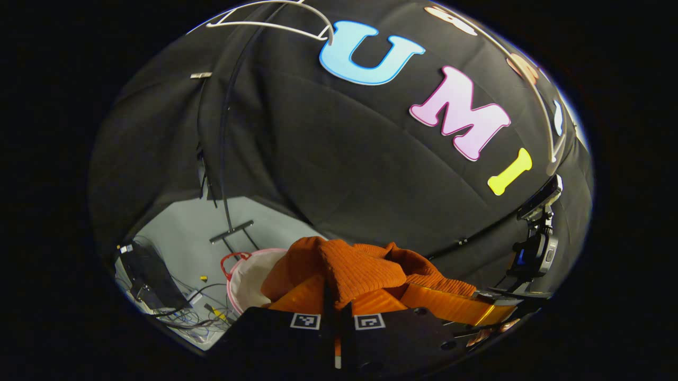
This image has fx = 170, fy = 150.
Query: Distance between the point at (381, 121) and the garment near (360, 270) please
In cm, please. Number only.
Result: 54.6
Query: How far is the garment near (360, 270) from me, looking through this camera in cm? Number only.
Result: 10.8
Query: What's nearer the camera in this picture, the point at (370, 67) or the point at (382, 301)?
Result: point at (382, 301)
Query: Tell me if the point at (381, 121) is nearer to the camera than 90 cm.
Result: yes
Query: Work out whether the point at (334, 99) or the point at (214, 269) is the more distant one.
Result: point at (214, 269)
Query: The point at (408, 147): less than 100 cm from camera?
Result: yes
Query: Let me know the depth of the point at (346, 155). In cm, please. Number only.
Result: 64.5
